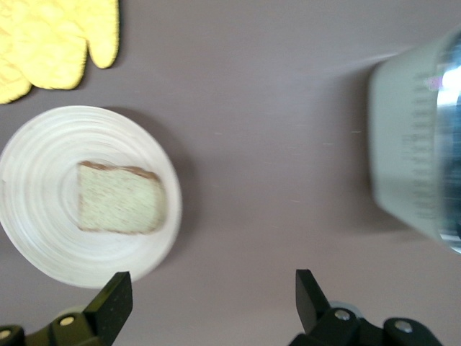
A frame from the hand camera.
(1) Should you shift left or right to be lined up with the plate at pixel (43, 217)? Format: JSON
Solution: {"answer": "left"}
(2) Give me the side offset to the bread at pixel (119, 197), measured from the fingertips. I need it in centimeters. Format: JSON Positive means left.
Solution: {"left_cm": 17.4}
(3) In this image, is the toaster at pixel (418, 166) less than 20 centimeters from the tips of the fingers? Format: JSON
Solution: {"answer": false}
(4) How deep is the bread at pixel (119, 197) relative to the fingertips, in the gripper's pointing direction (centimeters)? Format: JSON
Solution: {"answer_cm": 29.9}
